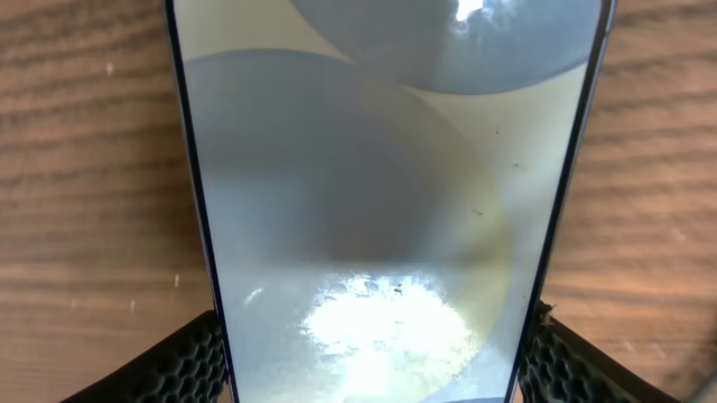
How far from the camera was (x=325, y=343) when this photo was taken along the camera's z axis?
0.294 feet

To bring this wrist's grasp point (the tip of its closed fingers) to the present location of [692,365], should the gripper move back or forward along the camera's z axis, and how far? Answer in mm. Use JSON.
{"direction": "forward", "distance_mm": 21}

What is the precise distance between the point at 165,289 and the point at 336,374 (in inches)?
2.25

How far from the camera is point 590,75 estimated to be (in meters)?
0.067

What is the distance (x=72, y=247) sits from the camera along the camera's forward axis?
0.335 feet

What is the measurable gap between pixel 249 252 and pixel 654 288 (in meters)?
0.111

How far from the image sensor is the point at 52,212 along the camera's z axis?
0.316ft

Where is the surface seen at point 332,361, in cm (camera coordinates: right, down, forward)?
(-0.7, 4.0, 9.2)

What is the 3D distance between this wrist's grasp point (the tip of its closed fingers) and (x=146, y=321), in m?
0.070

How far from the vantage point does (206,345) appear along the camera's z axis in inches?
3.18

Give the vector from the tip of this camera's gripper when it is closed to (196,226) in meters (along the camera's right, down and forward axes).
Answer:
(-0.043, -0.027, 0.002)

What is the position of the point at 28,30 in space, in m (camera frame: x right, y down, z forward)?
(-0.069, -0.036, 0.075)

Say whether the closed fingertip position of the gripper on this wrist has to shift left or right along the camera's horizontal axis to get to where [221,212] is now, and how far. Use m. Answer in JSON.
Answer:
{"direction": "left", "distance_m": 0.028}

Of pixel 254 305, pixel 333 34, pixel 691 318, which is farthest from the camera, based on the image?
pixel 691 318

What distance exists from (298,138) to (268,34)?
0.019 metres

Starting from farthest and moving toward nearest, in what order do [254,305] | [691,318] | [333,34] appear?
[691,318], [254,305], [333,34]

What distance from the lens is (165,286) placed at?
0.353ft

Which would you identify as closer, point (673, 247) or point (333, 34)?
point (333, 34)

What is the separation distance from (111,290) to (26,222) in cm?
2.9

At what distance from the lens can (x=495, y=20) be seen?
6.3cm

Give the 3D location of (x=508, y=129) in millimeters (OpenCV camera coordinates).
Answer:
(28, -14, 70)

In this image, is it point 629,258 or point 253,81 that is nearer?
point 253,81

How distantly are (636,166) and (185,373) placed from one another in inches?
4.30

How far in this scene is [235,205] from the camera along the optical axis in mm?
76

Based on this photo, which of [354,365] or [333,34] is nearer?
[333,34]

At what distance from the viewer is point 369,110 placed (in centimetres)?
6.9

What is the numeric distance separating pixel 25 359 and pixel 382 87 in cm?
15.5
